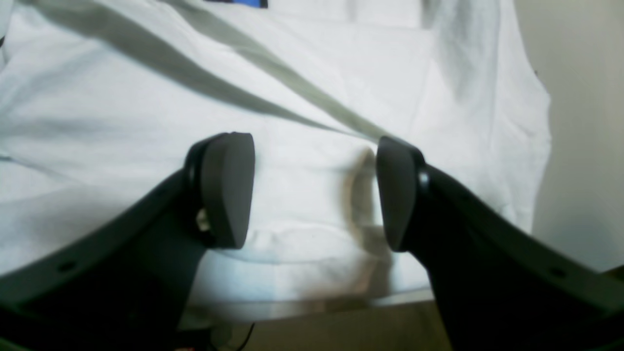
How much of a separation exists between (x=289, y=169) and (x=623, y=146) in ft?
0.728

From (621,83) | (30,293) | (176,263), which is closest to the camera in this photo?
(30,293)

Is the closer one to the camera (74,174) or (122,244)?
(122,244)

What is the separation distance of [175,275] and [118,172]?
0.056 meters

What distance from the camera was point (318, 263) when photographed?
4.43 inches

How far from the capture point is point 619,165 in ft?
0.563

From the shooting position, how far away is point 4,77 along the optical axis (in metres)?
0.102

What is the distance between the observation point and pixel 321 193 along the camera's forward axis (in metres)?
0.119

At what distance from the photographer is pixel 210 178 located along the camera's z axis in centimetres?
8.0

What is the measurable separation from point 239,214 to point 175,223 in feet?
0.074

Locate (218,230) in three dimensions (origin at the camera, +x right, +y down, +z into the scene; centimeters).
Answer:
(-3.0, 1.8, 8.6)

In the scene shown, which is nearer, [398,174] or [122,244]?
[122,244]

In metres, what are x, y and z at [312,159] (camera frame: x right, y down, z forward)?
(0.000, -0.007, 0.119)

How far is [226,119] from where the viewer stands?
0.116 m

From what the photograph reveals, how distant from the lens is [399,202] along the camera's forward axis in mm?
90

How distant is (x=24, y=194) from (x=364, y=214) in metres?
0.132

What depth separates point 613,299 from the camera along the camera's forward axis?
44mm

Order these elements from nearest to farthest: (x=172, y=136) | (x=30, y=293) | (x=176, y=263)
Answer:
1. (x=30, y=293)
2. (x=176, y=263)
3. (x=172, y=136)

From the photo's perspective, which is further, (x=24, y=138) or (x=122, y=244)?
(x=24, y=138)

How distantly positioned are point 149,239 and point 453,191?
3.20 inches

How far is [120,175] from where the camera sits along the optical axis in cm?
10.5

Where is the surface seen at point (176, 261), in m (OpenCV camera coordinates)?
(-0.039, 0.024, 0.077)

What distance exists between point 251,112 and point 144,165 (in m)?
0.048
